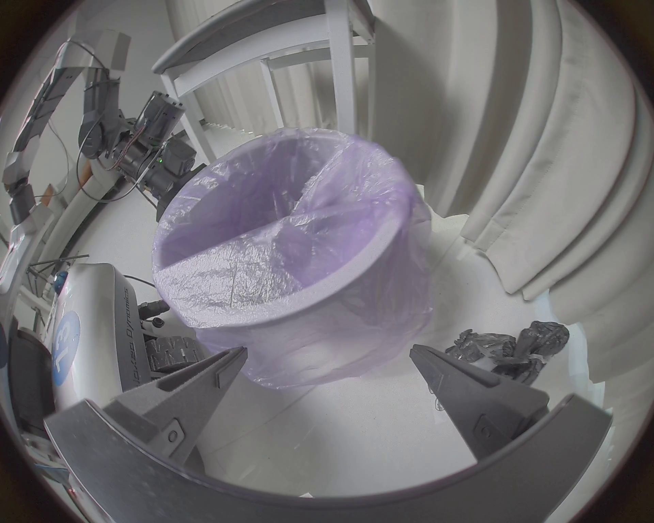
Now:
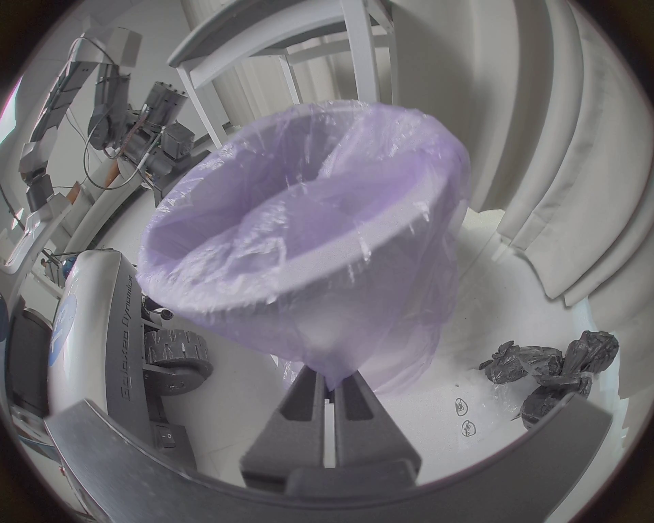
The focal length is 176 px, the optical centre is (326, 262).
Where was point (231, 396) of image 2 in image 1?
[229, 394]
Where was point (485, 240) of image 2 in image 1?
[450, 242]
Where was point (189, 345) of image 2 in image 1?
[188, 350]
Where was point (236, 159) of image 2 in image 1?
[229, 180]
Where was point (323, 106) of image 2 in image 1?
[308, 132]
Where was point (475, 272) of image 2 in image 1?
[440, 271]
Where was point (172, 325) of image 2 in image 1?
[169, 332]
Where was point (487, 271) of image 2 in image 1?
[451, 270]
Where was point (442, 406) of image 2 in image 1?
[416, 386]
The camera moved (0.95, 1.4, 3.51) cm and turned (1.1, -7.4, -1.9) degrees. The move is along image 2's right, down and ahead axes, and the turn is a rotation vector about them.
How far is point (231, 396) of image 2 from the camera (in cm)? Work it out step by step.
Match in image 1: (229, 394)
Lens distortion: too large to triangulate
Depth by eye ≈ 23.0 cm
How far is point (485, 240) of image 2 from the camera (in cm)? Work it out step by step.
Match in image 1: (450, 242)
Lens distortion: too large to triangulate
Depth by eye ≈ 28.1 cm
